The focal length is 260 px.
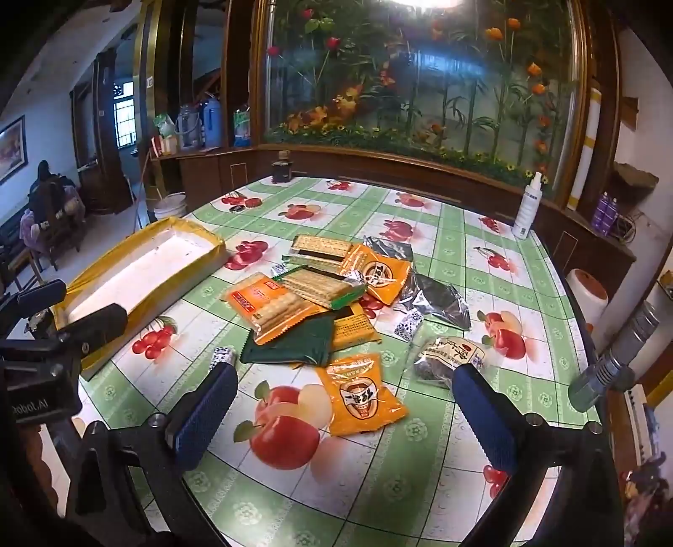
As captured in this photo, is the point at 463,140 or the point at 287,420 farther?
the point at 463,140

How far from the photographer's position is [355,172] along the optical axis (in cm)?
127.6

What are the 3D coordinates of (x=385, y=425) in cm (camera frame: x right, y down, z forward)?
(3.7, 11.9, 20.4)

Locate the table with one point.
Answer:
(379, 484)

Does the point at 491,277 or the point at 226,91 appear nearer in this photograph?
the point at 491,277

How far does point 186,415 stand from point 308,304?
0.199m

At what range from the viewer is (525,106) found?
812 millimetres

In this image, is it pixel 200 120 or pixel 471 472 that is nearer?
pixel 471 472

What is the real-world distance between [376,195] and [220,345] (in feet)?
1.739

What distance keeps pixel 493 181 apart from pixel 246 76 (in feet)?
5.404

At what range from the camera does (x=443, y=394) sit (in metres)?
0.227

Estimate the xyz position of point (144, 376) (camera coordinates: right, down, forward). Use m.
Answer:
(-0.217, 0.095, 0.210)

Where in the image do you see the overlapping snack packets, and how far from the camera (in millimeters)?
(295,302), 259 millimeters

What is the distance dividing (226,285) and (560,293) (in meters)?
0.561

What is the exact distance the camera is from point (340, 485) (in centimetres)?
16.0

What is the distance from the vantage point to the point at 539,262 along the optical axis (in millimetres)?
442

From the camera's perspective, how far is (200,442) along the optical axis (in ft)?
0.216

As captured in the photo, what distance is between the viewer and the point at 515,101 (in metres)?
0.821

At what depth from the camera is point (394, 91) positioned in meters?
1.011
